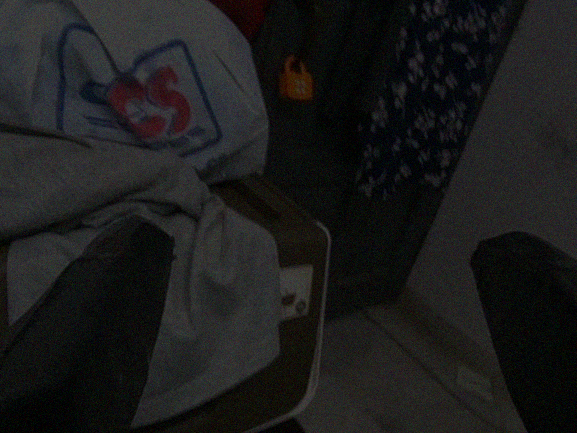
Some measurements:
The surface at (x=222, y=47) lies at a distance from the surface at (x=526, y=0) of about 42.6 inches.
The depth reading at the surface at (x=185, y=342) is 12.8 inches.
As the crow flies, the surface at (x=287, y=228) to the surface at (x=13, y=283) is 9.4 inches.
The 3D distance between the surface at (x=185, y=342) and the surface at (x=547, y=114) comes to 47.7 inches.
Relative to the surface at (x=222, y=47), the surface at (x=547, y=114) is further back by 28.2 inches.
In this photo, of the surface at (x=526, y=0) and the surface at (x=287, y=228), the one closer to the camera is the surface at (x=287, y=228).
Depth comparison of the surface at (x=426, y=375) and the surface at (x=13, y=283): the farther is the surface at (x=426, y=375).
